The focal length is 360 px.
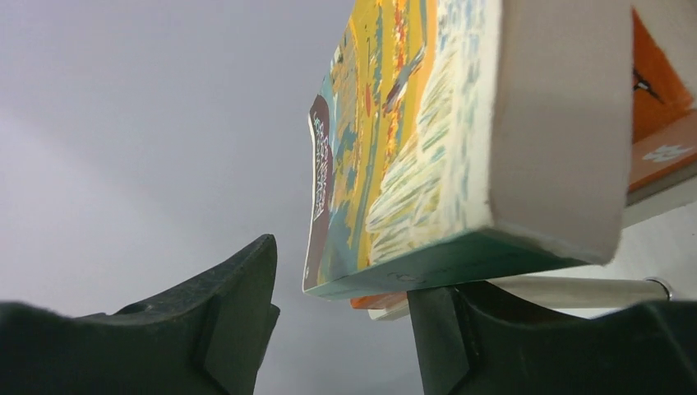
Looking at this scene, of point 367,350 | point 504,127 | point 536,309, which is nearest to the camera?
point 504,127

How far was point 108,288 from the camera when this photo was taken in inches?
23.01

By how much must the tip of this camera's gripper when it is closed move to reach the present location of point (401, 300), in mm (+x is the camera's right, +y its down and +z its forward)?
(36, 43, 62)

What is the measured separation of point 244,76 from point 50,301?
484mm

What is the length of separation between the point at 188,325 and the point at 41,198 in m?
0.659

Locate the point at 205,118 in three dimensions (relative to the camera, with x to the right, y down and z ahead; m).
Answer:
(-0.239, -0.134, 0.603)

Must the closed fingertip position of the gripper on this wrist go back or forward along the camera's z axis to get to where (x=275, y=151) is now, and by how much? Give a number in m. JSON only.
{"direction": "forward", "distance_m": 0.493}

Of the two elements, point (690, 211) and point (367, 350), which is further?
point (367, 350)

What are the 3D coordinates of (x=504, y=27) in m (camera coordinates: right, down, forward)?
(0.025, -0.027, 0.056)

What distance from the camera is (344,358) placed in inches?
27.91

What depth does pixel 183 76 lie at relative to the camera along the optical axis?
23.12 inches

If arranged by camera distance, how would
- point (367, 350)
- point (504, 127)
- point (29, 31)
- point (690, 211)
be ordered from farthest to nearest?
point (367, 350)
point (29, 31)
point (690, 211)
point (504, 127)

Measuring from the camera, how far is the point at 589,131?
0.055 m

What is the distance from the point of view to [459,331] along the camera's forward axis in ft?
0.249

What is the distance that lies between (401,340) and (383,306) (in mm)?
575

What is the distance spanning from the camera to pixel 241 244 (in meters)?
0.635

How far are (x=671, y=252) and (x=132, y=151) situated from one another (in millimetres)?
704

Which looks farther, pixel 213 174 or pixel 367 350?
pixel 367 350

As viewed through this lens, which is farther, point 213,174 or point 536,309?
point 213,174

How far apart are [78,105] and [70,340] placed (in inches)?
25.88

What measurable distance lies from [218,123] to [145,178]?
0.149 metres

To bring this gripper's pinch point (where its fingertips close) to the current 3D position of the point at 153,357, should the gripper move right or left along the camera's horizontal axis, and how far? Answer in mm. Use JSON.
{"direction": "left", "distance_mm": 26}

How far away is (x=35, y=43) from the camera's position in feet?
1.728

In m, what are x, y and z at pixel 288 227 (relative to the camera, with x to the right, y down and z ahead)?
(-0.105, 0.056, 0.659)

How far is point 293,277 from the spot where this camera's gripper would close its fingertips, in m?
0.543

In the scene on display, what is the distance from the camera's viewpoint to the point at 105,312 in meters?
0.587

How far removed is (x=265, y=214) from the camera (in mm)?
644
